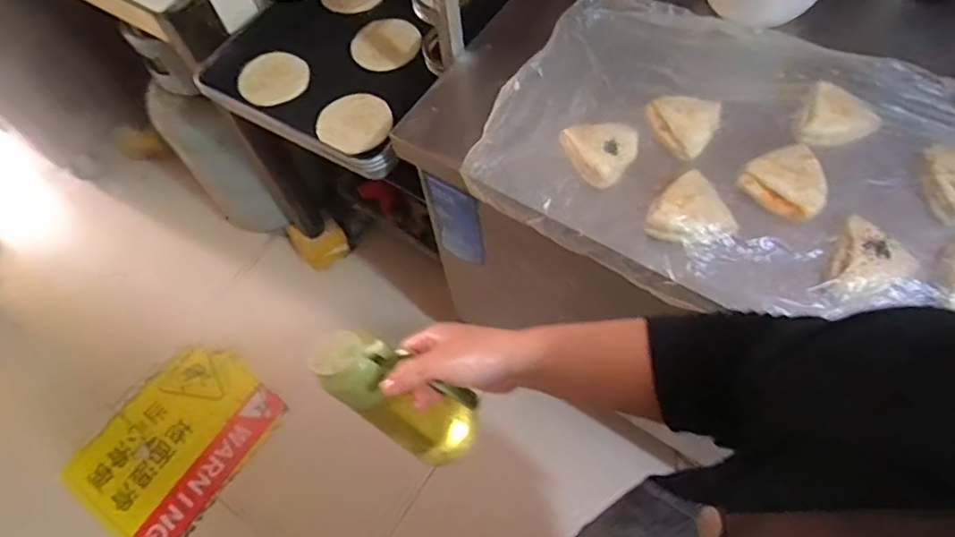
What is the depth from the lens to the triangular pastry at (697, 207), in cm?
66.0
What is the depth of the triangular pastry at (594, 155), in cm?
70.5
